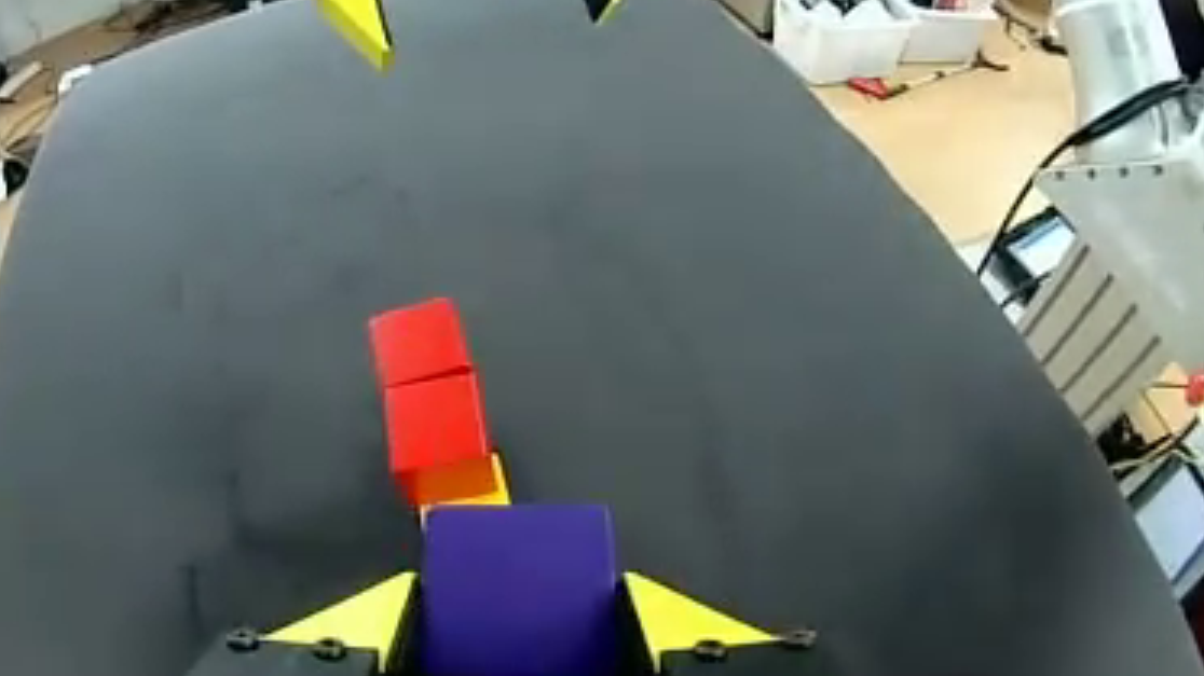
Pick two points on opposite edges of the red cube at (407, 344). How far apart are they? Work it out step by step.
Actual size ≈ 3.0 cm
Edges: (375, 351), (460, 333)
Apparent size = sqrt((460 - 375)^2 + (351 - 333)^2) = 87 px
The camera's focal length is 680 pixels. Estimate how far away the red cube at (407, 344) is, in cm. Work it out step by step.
Distance from the camera = focal length * actual size / apparent size = 680 * 3.0 / 87 = 23.4 cm
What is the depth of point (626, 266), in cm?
40.2
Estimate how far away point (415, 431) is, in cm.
20.9
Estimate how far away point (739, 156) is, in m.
0.457
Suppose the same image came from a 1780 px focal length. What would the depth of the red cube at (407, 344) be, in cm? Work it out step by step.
Distance from the camera = focal length * actual size / apparent size = 1780 * 3.0 / 87 = 61.4 cm
